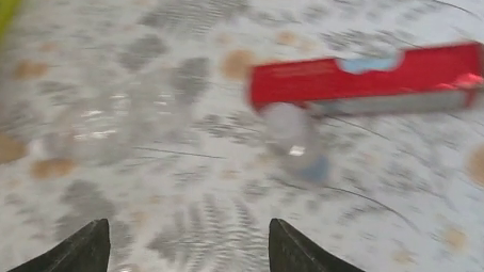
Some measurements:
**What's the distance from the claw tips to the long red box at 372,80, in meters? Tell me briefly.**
Right now, the long red box at 372,80 is 0.264 meters from the gripper tips.

